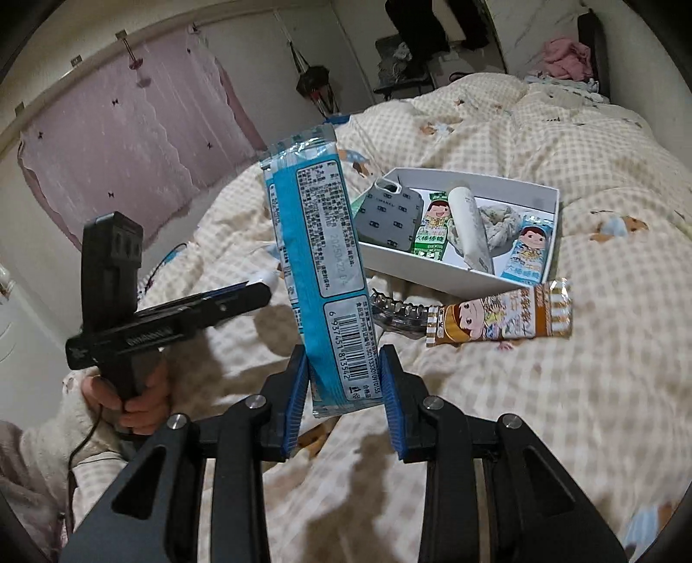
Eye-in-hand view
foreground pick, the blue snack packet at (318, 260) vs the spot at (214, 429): spot at (214, 429)
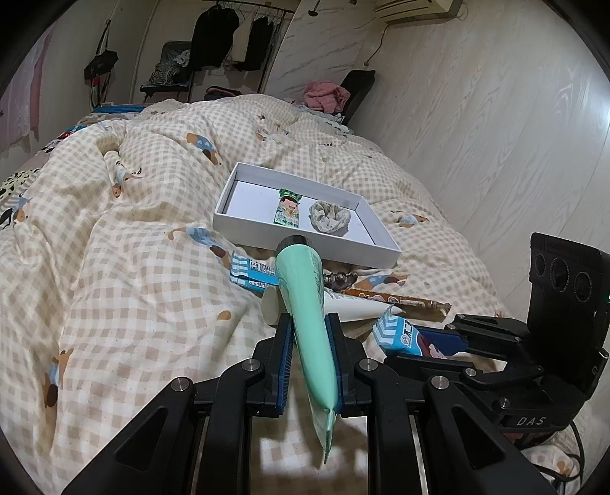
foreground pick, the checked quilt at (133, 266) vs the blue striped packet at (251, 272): checked quilt
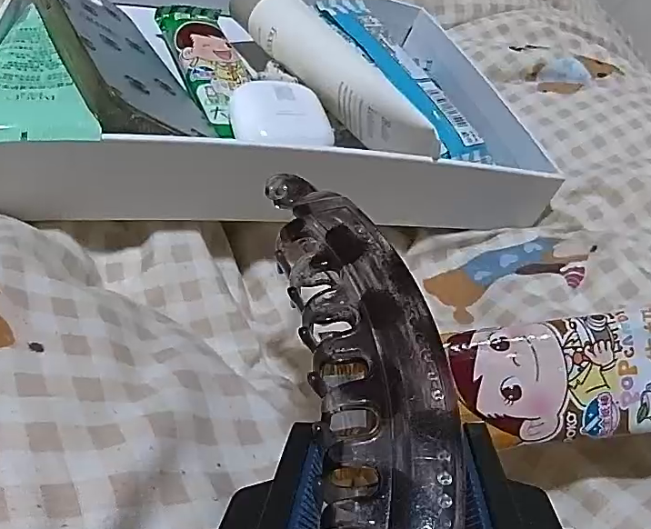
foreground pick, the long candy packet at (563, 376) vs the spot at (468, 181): long candy packet at (563, 376)
